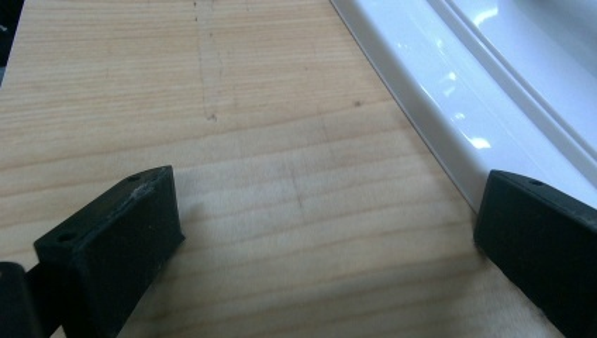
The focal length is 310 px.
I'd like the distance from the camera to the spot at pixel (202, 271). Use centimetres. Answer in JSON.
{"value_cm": 9.1}
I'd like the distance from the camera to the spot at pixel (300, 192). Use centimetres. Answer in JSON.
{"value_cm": 10.2}
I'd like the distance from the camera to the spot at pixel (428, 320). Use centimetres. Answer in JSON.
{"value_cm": 8.6}
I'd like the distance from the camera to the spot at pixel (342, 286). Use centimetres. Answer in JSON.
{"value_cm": 8.9}
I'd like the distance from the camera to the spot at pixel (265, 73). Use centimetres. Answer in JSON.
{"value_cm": 12.3}
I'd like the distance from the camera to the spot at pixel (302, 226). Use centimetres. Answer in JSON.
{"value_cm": 9.7}
